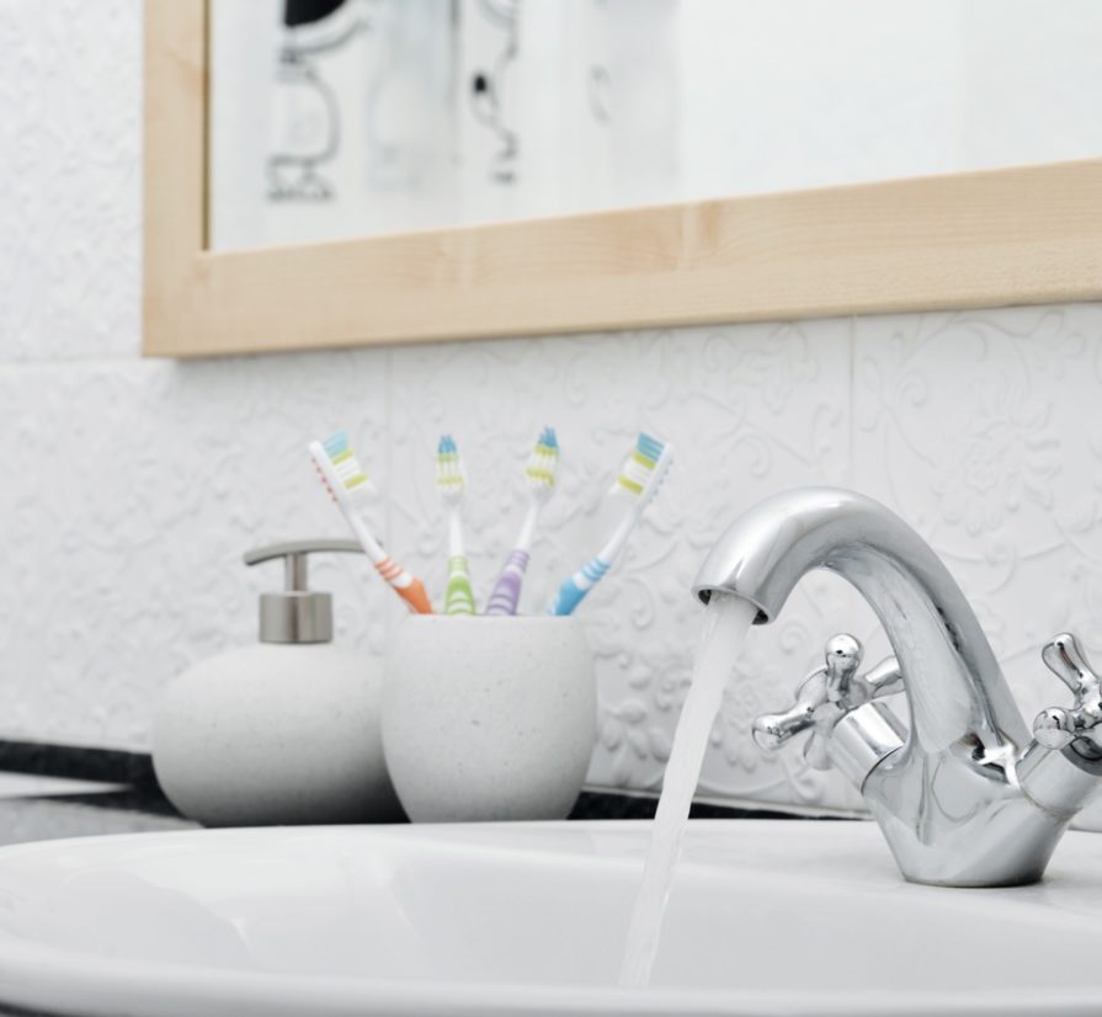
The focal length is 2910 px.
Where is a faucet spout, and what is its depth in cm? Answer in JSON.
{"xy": [895, 598], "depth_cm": 119.5}
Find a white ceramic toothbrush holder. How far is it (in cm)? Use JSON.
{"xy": [488, 715], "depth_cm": 135.9}
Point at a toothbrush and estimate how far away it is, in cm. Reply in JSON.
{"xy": [541, 499], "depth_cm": 145.0}
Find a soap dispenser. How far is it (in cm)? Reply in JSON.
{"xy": [278, 718], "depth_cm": 141.8}
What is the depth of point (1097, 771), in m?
1.167
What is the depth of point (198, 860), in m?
1.287
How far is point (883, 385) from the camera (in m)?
1.403
